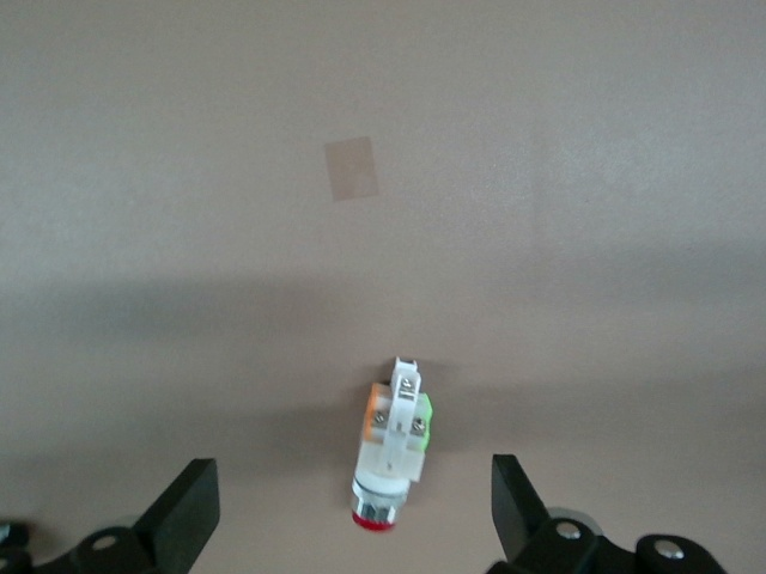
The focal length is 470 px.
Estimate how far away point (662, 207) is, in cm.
24.1
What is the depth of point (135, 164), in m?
0.230
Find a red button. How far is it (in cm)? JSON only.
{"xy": [394, 445], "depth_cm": 22.0}
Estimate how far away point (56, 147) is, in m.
0.228
